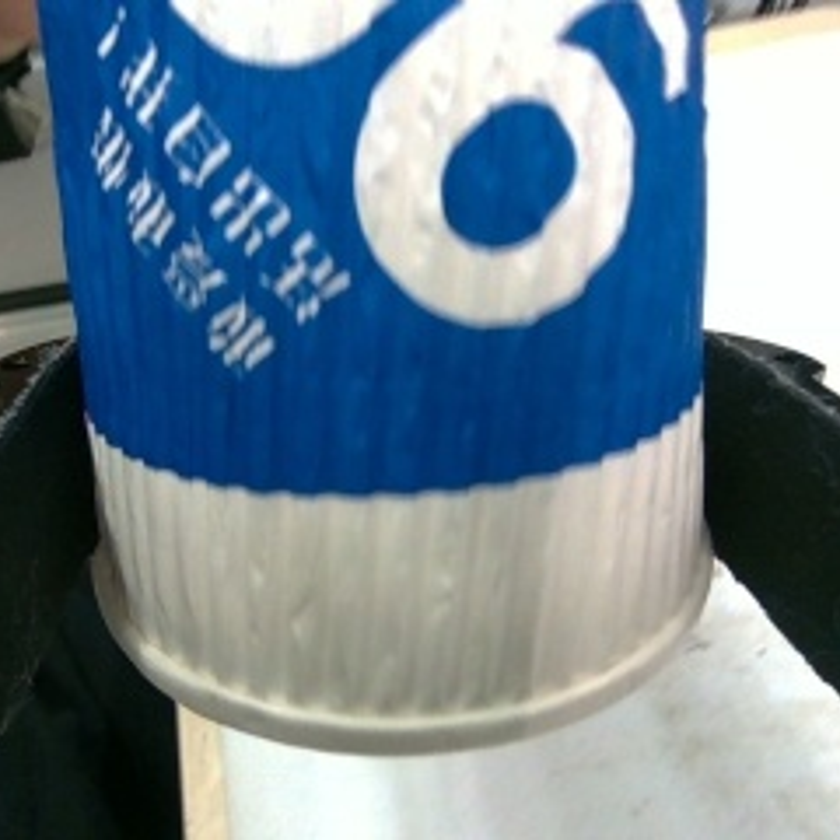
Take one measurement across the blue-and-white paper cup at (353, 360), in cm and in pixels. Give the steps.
True size ≈ 6.5 cm
Edge pixels: (86, 364), (702, 356)
Apparent size = √((702 - 86)² + (364 - 356)²) = 616 px
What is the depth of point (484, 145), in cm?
6.3
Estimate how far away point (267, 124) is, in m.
0.06
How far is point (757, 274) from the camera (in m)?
0.38
